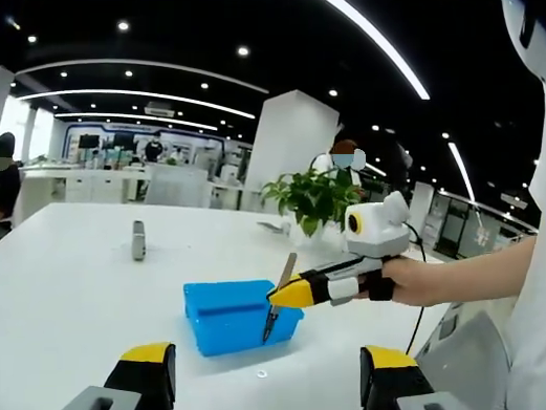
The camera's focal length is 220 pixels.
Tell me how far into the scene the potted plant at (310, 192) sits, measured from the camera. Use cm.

77.0 centimetres.

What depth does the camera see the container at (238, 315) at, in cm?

34.8 centimetres.

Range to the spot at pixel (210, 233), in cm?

77.8 centimetres.

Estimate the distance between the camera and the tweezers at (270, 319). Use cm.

23.2 centimetres.

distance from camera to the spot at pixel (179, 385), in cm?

17.6 centimetres.

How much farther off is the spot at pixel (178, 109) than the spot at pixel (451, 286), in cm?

448.1 centimetres.

